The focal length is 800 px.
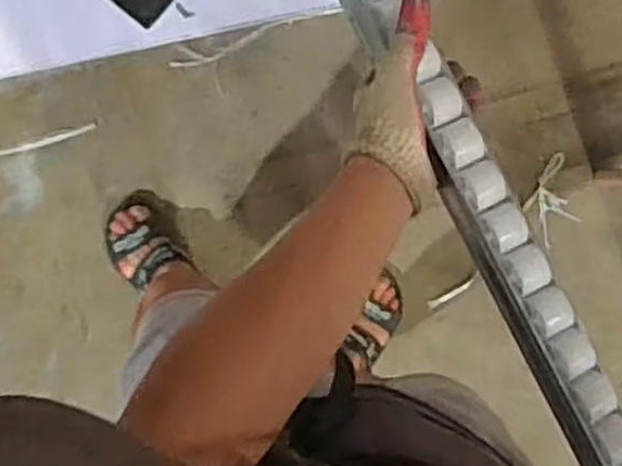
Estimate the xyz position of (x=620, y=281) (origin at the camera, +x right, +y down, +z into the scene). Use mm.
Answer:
(580, 92, 1445)

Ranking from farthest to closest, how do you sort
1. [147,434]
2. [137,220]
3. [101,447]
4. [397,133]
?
[137,220] → [397,133] → [147,434] → [101,447]

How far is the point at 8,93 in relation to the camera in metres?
1.47

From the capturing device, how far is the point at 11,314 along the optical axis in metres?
1.49

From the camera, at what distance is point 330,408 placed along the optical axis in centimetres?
55.8

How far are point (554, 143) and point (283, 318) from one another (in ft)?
3.62

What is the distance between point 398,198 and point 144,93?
0.99m

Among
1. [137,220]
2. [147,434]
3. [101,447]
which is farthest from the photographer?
[137,220]

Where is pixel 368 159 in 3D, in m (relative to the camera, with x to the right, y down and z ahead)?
(0.040, -0.050, 0.548)

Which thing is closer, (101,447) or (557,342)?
(101,447)

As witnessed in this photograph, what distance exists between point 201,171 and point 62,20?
33.7 cm

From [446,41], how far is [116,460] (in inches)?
48.49

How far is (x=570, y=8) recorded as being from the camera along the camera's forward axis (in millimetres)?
1400

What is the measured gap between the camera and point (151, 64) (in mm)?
1433

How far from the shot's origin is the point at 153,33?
1411 millimetres

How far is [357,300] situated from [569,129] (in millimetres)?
1050

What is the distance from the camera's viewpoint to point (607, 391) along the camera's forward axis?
57.5 centimetres

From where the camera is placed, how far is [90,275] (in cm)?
149.3

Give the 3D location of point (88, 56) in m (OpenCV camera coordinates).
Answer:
(-0.369, -0.301, 1.426)

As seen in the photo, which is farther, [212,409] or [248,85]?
[248,85]

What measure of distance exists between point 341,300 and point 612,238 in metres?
1.08

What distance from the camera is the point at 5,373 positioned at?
1482mm

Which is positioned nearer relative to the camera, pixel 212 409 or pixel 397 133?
pixel 212 409
